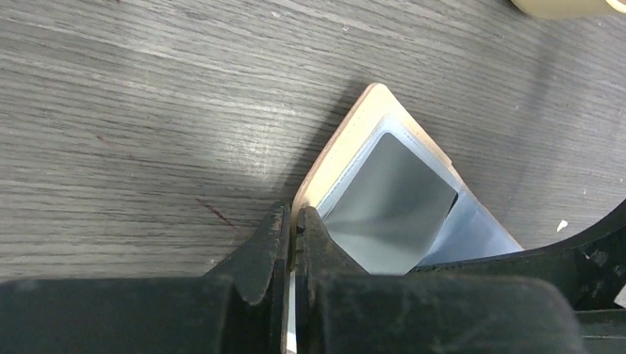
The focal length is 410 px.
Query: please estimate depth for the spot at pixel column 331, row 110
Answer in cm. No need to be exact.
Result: 15
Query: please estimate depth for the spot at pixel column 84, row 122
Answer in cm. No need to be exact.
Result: 11
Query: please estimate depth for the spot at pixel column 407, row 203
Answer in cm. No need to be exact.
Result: 18
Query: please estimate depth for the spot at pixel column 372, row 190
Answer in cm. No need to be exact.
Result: 16
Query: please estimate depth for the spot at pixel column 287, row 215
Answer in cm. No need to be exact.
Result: 13
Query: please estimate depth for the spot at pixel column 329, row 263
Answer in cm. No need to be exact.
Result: 9
